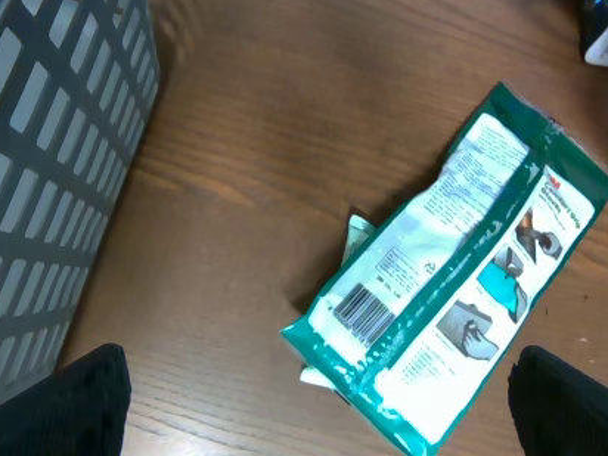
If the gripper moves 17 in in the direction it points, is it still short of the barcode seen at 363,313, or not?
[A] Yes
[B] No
B
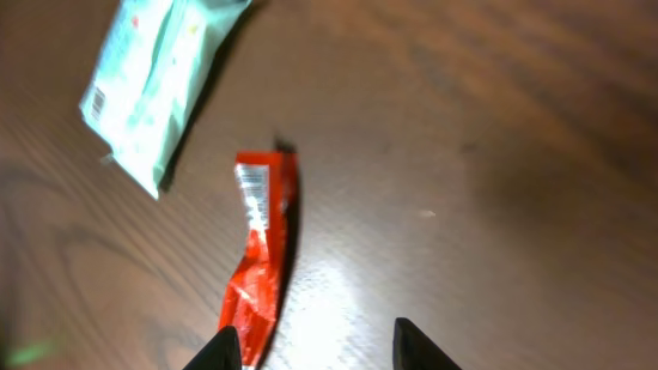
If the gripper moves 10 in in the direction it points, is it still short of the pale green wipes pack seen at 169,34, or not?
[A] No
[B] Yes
A
